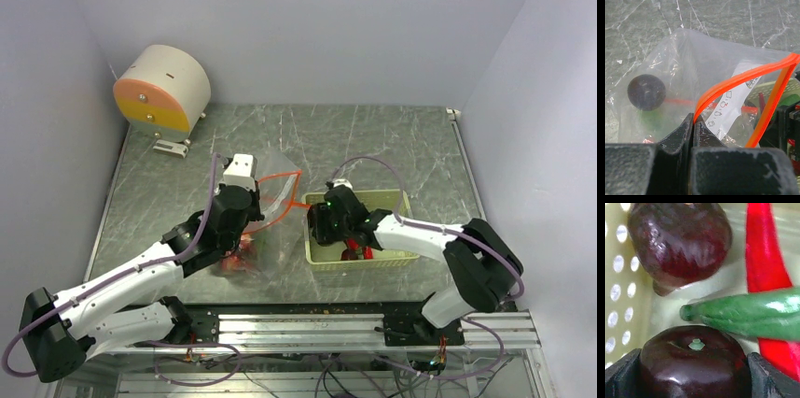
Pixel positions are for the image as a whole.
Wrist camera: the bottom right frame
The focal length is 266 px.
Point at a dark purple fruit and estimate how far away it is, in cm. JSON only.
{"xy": [693, 390], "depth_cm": 11.3}
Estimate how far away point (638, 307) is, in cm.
16.2
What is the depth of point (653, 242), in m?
0.11
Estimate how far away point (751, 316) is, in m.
0.12
